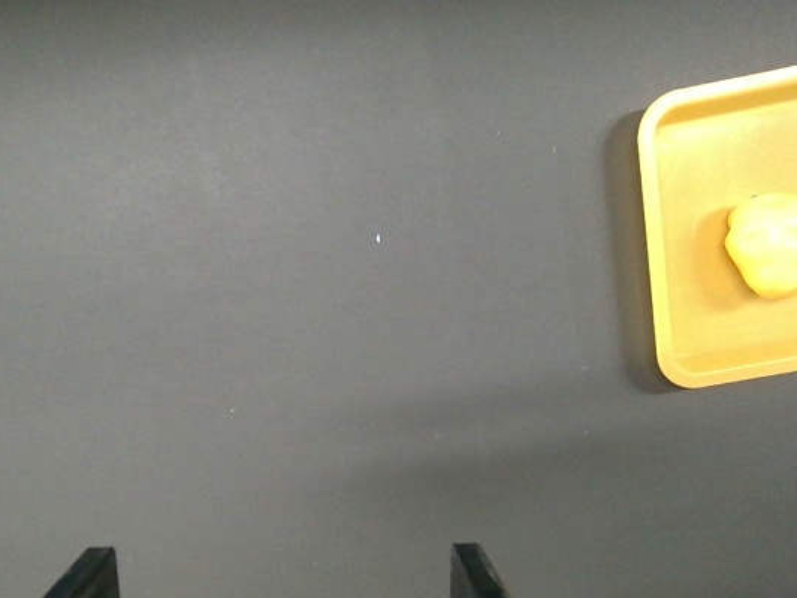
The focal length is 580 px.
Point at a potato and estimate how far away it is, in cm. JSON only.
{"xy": [763, 245], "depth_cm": 48.9}
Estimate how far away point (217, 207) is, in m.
0.541
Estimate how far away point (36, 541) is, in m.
0.602
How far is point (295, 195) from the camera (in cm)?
53.7
